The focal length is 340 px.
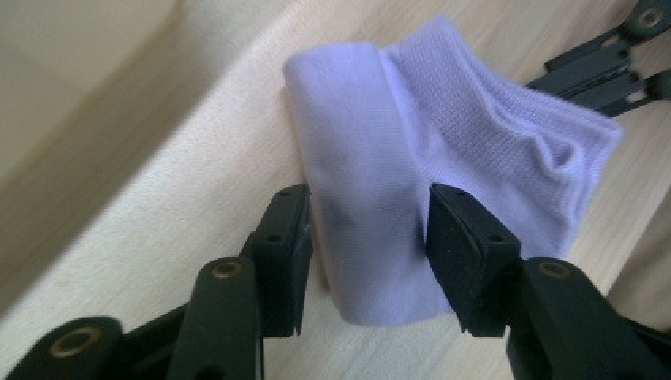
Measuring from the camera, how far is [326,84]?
0.10m

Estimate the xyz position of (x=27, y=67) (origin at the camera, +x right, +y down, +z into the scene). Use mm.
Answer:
(-64, -26, 71)

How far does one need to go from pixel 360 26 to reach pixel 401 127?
52 mm

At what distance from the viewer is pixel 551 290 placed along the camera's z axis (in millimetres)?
60

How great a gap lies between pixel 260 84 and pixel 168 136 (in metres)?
0.04

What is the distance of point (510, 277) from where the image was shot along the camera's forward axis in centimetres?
7.1

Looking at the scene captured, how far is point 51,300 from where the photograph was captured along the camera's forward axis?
10.1 centimetres

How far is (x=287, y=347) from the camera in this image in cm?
12.1

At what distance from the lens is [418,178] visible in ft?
0.34

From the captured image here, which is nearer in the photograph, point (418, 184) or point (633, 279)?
point (418, 184)

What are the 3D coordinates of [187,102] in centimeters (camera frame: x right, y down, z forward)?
(-4.9, -2.9, 11.2)

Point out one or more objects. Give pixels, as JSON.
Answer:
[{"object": "sock", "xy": [445, 178]}]

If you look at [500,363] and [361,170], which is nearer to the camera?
[361,170]

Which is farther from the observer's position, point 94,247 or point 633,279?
point 633,279

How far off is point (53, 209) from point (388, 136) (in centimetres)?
10.3

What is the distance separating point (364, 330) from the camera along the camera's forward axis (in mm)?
129

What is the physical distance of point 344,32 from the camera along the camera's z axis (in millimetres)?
127

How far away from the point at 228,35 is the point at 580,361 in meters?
0.12
